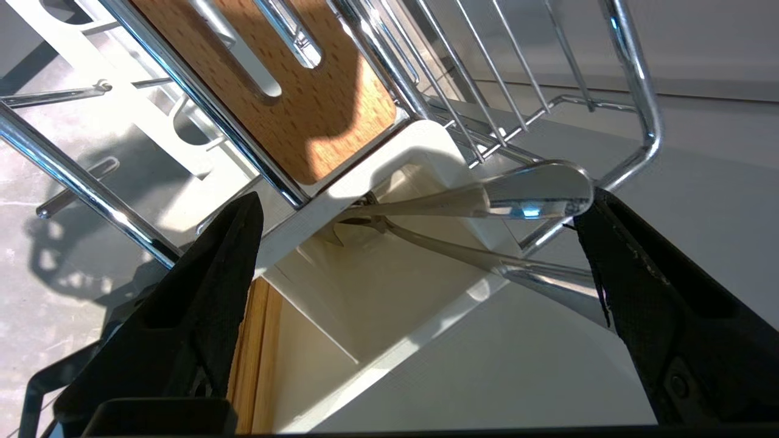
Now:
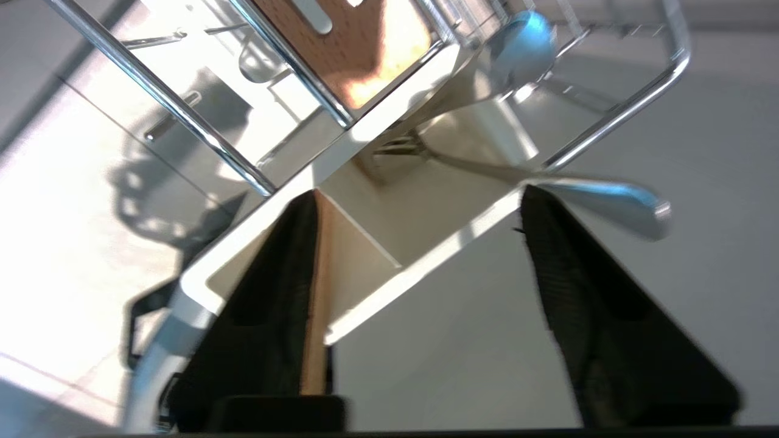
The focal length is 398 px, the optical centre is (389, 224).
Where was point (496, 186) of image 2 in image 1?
[467, 269]
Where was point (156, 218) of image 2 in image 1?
[81, 273]
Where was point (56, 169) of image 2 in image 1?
out of view
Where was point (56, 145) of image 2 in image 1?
out of view
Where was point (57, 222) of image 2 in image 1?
out of view
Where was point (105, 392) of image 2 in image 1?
out of view
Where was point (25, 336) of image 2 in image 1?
out of view
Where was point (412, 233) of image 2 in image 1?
[373, 319]
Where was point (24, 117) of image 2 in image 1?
out of view
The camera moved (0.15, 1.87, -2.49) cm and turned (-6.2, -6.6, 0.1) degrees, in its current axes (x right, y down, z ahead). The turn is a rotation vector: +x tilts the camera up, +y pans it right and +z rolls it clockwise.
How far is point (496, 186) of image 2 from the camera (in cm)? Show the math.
In image 1: (467, 269)
Lens distortion: small
Without the rotation = (467, 269) rotated by (6.2, 6.6, -0.1) degrees = (515, 226)
Parallax in y = 226 - 186 = 40 px
Pixels from centre = 226 - 224 = 2 px
Depth = (focal length * move down - pixels from centre * move ahead) / parallax = (398 * 1.87 - 2 * (-2.49)) / 40 = (744.26 - (-4.98)) / 40 = 749.24 / 40 = 18.7 cm
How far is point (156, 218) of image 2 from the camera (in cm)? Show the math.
In image 1: (81, 273)
Lens distortion: small
Without the rotation = (81, 273) rotated by (6.2, 6.6, -0.1) degrees = (150, 228)
Parallax in y = 228 - 218 = 10 px
Pixels from centre = 228 - 224 = 4 px
Depth = (focal length * move down - pixels from centre * move ahead) / parallax = (398 * 1.87 - 4 * (-2.49)) / 10 = (744.26 - (-9.96)) / 10 = 754.22 / 10 = 75.4 cm
